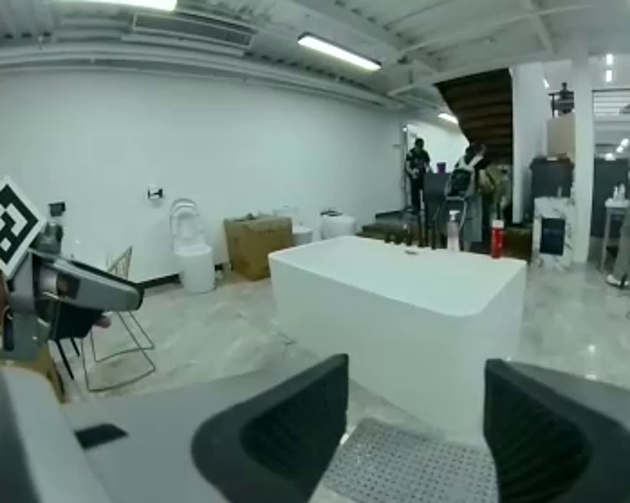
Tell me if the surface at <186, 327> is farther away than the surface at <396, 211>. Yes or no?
no

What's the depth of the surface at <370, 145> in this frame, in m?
4.83

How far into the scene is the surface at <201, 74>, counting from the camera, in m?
3.03

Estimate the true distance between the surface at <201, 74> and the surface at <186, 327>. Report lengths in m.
2.77

